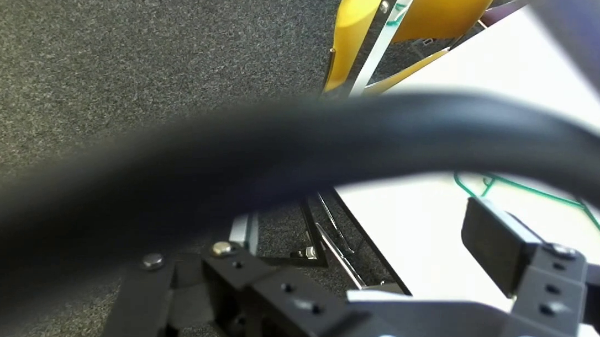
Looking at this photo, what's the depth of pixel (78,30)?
~4.9ft
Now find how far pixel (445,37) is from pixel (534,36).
~0.9ft
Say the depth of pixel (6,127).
~4.3ft
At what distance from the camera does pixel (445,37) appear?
~3.4ft
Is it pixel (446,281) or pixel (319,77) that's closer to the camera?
pixel (446,281)
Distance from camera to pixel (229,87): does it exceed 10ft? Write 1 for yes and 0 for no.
0
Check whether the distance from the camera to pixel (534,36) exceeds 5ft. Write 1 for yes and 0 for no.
0
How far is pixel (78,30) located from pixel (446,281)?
~5.3ft
